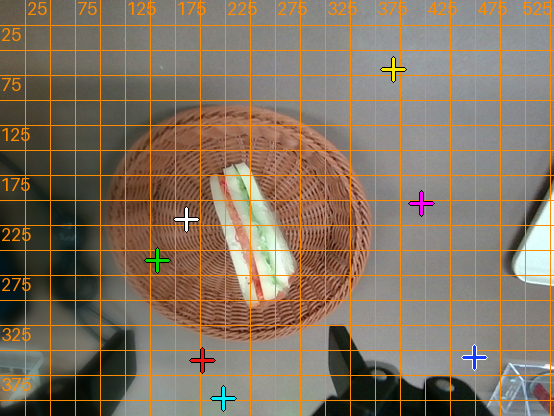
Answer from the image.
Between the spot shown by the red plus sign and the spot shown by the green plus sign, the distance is 0.203 m.
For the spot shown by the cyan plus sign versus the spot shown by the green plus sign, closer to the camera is the spot shown by the green plus sign.
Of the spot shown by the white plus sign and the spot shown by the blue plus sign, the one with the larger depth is the spot shown by the blue plus sign.
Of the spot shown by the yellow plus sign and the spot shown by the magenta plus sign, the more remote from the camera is the spot shown by the magenta plus sign.
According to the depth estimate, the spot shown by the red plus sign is 0.524 m from the camera.
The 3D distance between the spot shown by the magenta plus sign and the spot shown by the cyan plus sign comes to 0.445 m.
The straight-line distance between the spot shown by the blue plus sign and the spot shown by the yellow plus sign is 0.448 m.
